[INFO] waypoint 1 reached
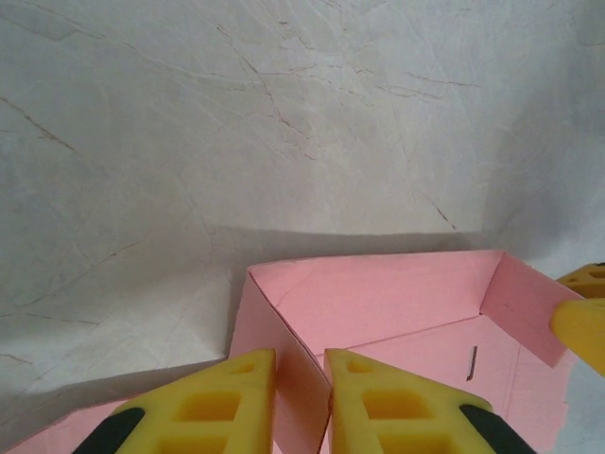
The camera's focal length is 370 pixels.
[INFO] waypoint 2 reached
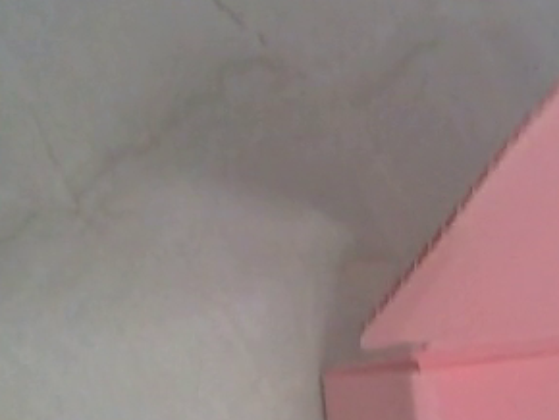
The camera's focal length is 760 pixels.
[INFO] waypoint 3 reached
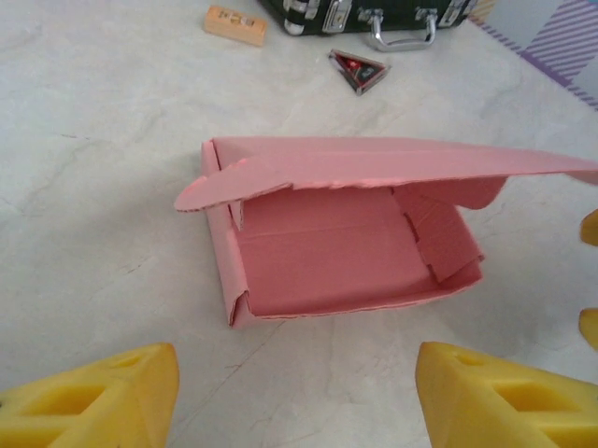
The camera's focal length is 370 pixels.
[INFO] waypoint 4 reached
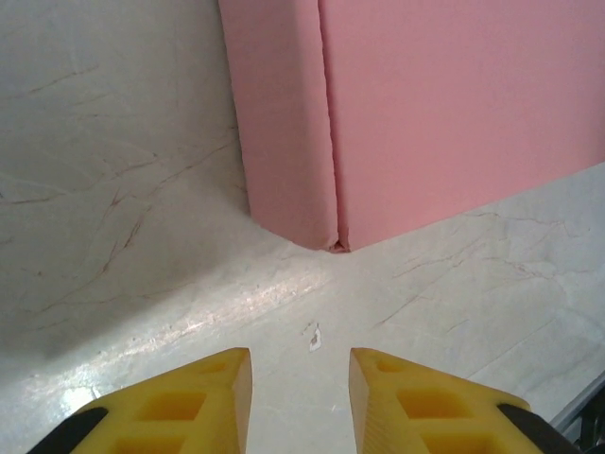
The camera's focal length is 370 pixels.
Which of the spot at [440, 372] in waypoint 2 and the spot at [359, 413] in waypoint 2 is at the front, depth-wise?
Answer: The spot at [359, 413] in waypoint 2.
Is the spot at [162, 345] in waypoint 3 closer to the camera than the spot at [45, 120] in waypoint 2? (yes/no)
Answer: Yes.
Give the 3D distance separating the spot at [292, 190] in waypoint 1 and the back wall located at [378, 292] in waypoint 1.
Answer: 0.057 m.
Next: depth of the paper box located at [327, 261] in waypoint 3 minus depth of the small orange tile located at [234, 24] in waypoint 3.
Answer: -0.122 m.
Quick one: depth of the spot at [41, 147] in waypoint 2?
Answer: 0.177 m.
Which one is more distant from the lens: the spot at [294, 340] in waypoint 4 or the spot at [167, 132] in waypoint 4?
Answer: The spot at [294, 340] in waypoint 4.
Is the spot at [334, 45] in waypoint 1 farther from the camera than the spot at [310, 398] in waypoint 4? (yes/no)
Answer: No.
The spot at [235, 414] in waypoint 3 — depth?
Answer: 0.176 m.
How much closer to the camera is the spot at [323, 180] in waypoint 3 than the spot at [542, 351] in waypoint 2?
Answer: 0.124 m.
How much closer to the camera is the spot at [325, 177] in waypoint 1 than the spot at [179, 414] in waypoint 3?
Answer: 0.038 m.
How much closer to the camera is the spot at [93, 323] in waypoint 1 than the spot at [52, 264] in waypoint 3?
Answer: 0.097 m.
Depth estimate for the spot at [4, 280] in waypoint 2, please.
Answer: 0.168 m.
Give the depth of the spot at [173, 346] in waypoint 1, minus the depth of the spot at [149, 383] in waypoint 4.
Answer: 0.041 m.
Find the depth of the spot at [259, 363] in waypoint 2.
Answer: 0.192 m.
